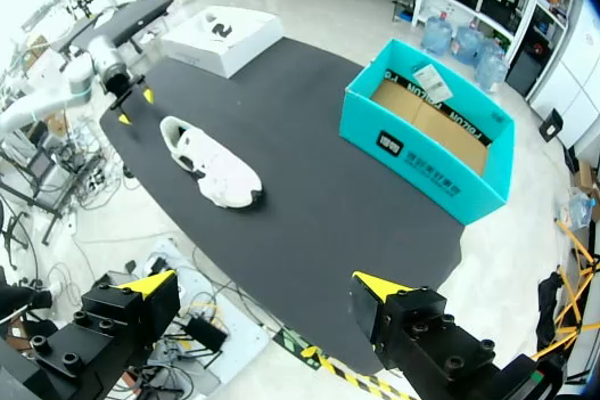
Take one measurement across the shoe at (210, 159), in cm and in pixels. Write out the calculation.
Physical size: about 9.1 cm
Edges: (196, 178), (221, 145)
Size in pixels = sqrt((221 - 196)^2 + (178 - 145)^2) = 41 px
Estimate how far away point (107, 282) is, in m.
0.94
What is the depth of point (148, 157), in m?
0.63
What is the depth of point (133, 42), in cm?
134.2
